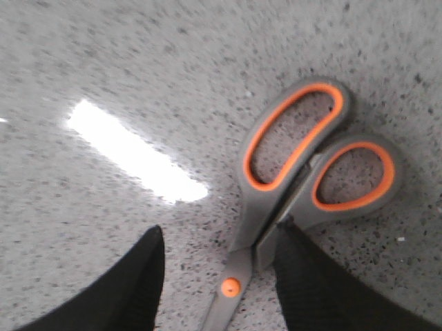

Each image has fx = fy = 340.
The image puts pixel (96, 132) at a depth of 19.3 centimeters.
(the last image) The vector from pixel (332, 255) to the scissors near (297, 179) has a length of 4.7 centimeters.
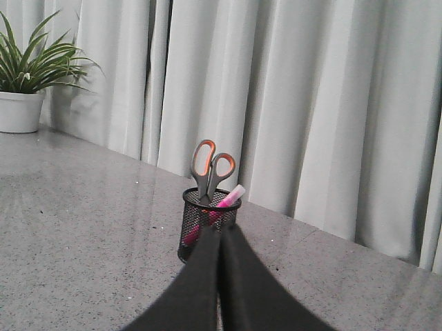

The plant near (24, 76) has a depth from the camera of 105.5 centimeters.
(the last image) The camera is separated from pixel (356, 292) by 49.1 centimeters.
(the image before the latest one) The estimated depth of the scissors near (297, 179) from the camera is 17.4 centimeters.
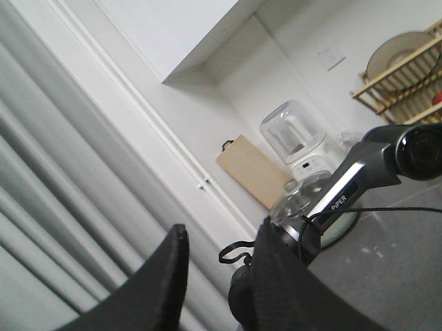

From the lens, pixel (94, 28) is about 116.5 centimeters away.
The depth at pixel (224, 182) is 124.2 centimeters.
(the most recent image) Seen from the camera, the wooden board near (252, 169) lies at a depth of 137.2 centimeters.
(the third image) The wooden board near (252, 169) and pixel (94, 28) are 77.1 centimeters apart.
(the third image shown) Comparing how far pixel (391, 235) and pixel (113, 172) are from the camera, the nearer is pixel (391, 235).
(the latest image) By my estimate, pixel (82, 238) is 79.4 centimeters from the camera.
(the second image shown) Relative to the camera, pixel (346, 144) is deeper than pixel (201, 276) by 57.7 centimeters.
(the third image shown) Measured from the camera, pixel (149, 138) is 109.0 centimeters away.
